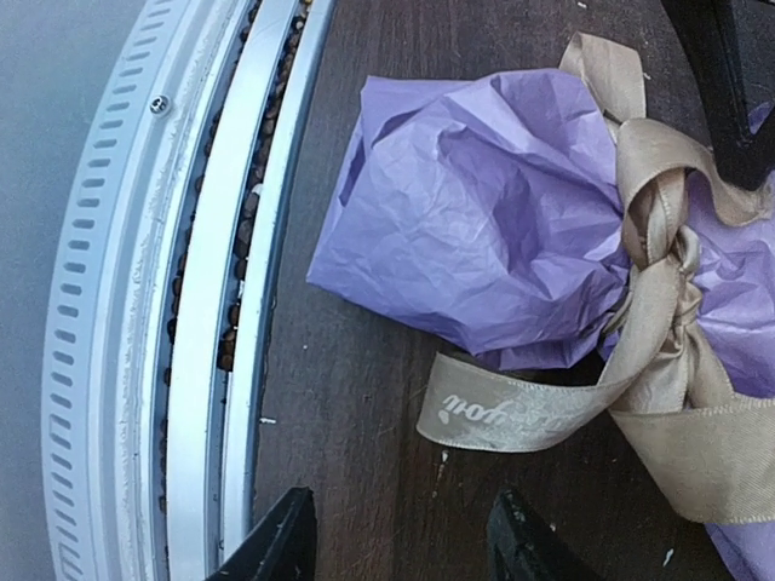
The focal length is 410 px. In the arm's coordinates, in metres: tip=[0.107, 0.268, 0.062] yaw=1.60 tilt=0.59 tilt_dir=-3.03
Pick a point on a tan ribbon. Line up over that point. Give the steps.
Tan ribbon: at (660, 375)
Spot straight below the gripper: (407, 459)
Error right in the image ≈ 0.067 m
Error up in the image ≈ 0.030 m
Image right, in the arm's axes = (cos(yaw), sin(yaw)) = (cos(1.60), sin(1.60)) = (-0.029, 1.000)
Image up, in the arm's axes = (-sin(yaw), cos(yaw)) = (-1.000, -0.029)
Move = error right * image right + error up * image up = 0.067 * (-0.029, 1.000) + 0.030 * (-1.000, -0.029) = (-0.032, 0.066) m
Target = tip + move = (0.107, 0.268) + (-0.032, 0.066) = (0.075, 0.334) m
Length of the move = sqrt((-0.032)^2 + 0.066^2) = 0.073 m
Already lined up (within 0.02 m)? 0.073 >= 0.02, so no
